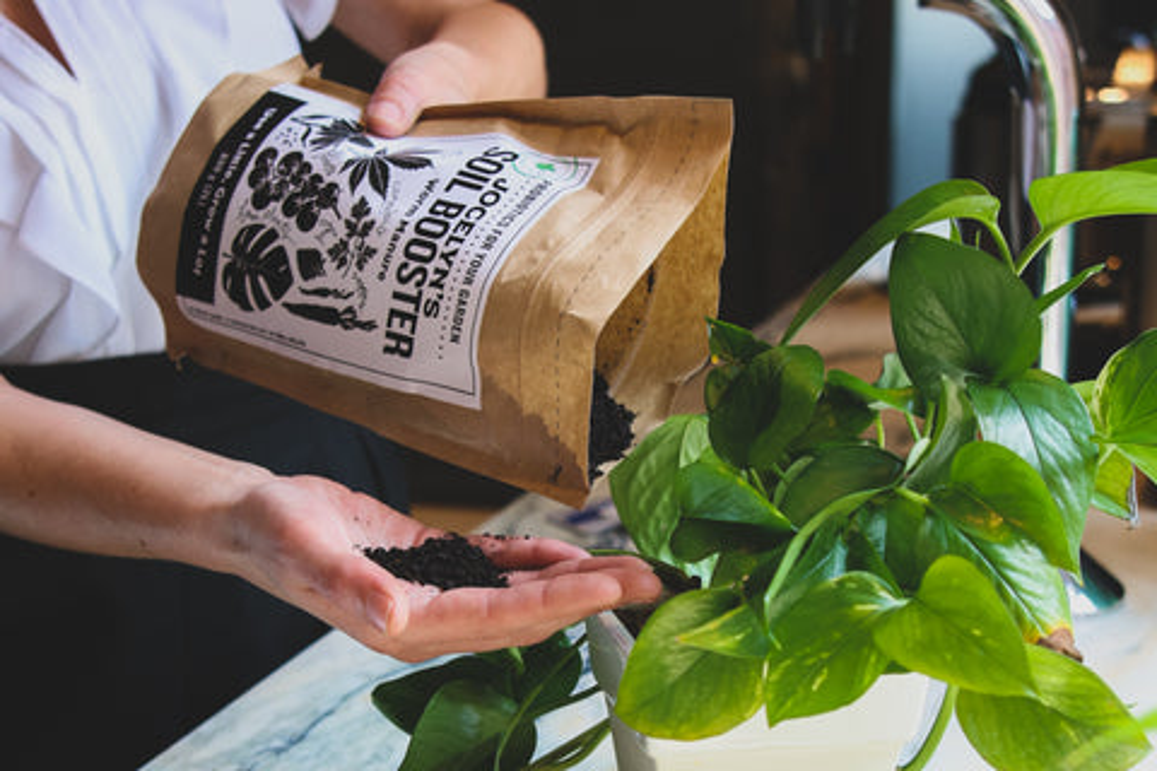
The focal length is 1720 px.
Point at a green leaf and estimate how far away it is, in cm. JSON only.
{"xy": [893, 227], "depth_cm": 59.9}
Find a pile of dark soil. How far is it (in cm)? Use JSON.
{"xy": [442, 564], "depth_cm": 70.3}
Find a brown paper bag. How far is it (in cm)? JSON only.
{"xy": [447, 263], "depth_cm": 71.6}
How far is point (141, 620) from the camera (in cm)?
95.4
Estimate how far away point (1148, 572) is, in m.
0.92
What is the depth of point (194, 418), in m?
0.98
